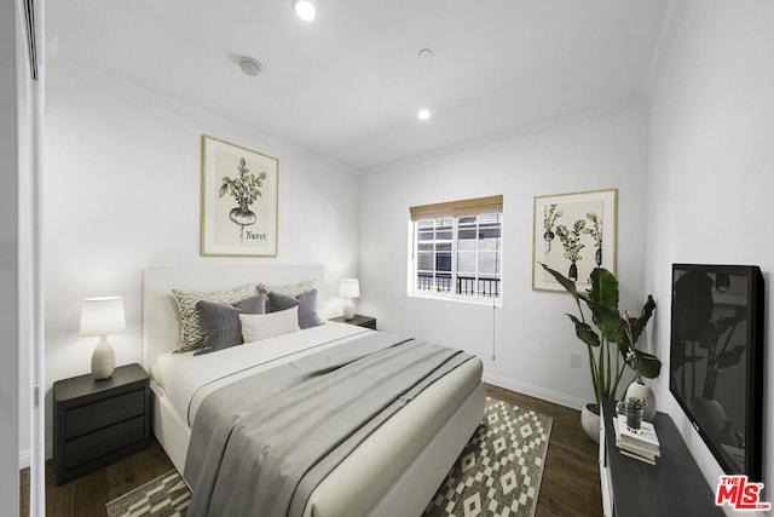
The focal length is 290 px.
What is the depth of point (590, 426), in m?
2.182
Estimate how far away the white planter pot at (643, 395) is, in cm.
154.1
